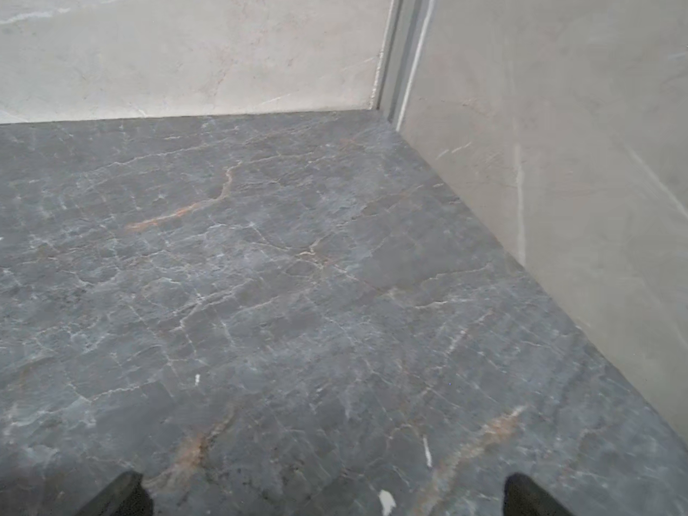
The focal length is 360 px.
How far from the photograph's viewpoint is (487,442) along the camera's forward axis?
193 mm

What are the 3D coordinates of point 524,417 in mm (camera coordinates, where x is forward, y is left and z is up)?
(207, -103, -86)

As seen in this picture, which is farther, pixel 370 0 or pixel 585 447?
pixel 370 0

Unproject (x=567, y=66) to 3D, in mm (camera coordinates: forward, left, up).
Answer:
(305, -178, 142)

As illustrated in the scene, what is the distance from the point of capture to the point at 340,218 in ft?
1.007

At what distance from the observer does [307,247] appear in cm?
27.5

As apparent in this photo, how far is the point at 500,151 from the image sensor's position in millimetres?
363

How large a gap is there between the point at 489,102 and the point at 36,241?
394mm

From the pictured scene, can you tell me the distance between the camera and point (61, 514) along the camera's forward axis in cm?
14.1

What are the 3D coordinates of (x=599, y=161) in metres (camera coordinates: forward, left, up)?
(0.293, -0.197, 0.069)

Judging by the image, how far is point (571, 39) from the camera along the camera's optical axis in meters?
0.301

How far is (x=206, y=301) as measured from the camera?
0.227 meters

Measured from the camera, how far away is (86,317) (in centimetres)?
20.6

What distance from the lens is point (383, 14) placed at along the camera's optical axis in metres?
0.449

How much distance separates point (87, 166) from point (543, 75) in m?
0.394

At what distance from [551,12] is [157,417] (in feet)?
1.289

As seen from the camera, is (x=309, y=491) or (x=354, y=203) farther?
(x=354, y=203)

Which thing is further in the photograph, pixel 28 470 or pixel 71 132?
pixel 71 132

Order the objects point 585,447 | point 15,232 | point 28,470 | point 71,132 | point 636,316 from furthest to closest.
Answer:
point 71,132
point 636,316
point 15,232
point 585,447
point 28,470

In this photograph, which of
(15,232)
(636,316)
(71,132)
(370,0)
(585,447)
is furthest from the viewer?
(370,0)

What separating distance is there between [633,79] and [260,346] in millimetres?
308

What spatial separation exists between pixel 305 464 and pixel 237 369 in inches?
2.39

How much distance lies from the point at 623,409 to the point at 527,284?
0.099 meters
